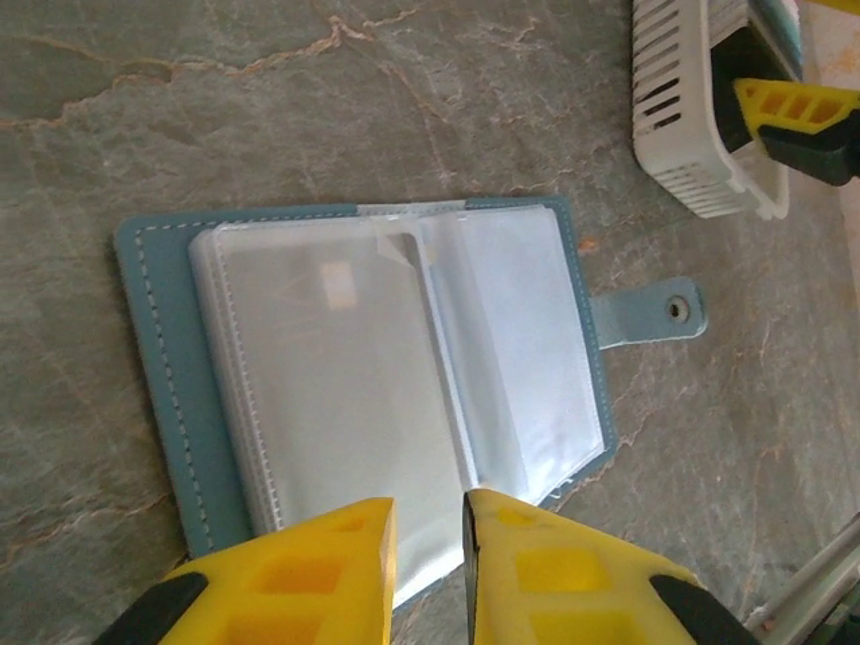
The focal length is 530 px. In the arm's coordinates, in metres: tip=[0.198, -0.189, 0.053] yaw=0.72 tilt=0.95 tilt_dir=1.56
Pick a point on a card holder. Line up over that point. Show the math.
Card holder: pixel (350, 391)
Spot straight below the gripper: (333, 502)
Error right in the picture ≈ 0.003 m
Error up in the picture ≈ 0.025 m
Picture right, in the arm's axes = (cos(yaw), sin(yaw)) = (cos(0.72), sin(0.72)) = (0.752, 0.659)
Picture up, in the arm's axes = (-sin(yaw), cos(yaw)) = (-0.659, 0.752)
Move = error right × picture right + error up × picture up = 0.003 × (0.752, 0.659) + 0.025 × (-0.659, 0.752) = (-0.014, 0.021) m
New position = tip + move = (0.198, -0.189) + (-0.014, 0.021) = (0.184, -0.168) m
Distance to move = √((-0.014)² + 0.021²) = 0.025 m
Lined up before moving (within 0.02 m)? 0.025 ≥ 0.02, so no
